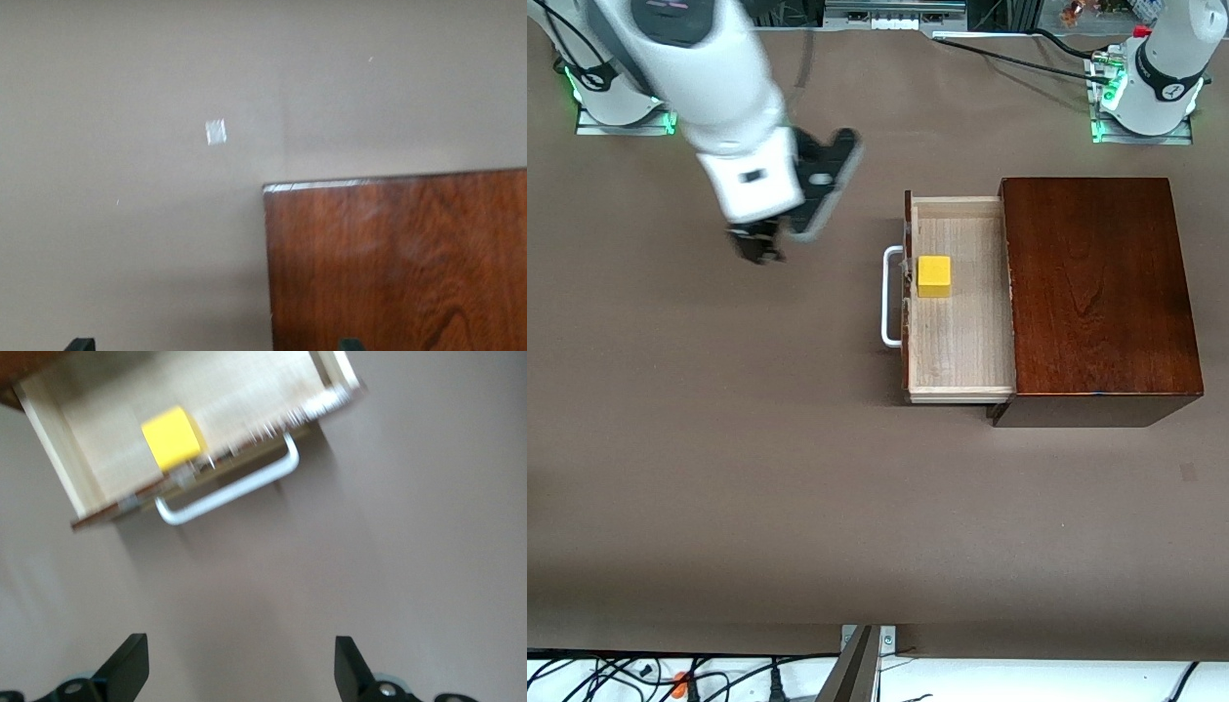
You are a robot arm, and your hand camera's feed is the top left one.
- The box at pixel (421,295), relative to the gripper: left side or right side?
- right
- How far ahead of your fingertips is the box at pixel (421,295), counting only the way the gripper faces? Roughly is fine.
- 18 cm
